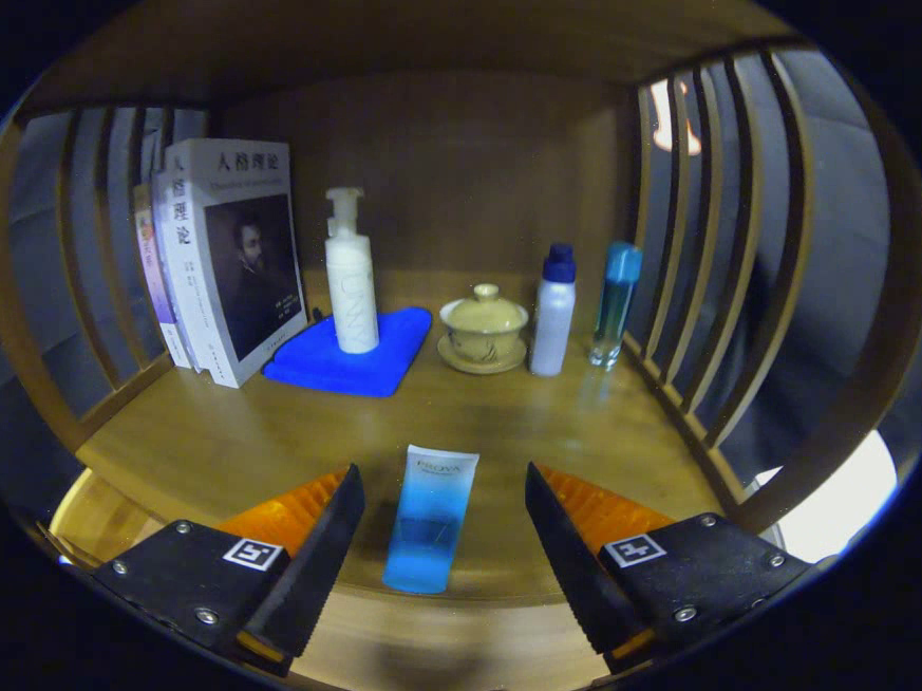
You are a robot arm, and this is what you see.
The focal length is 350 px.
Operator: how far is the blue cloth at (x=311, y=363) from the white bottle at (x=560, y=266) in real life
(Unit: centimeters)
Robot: about 23.6 centimeters
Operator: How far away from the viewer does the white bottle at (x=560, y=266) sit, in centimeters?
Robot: about 26.7 centimeters
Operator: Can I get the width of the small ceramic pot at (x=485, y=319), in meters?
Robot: about 0.065 meters
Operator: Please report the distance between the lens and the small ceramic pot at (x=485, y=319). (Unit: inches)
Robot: about 11.5 inches
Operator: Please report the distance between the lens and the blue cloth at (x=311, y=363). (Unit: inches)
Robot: about 11.7 inches
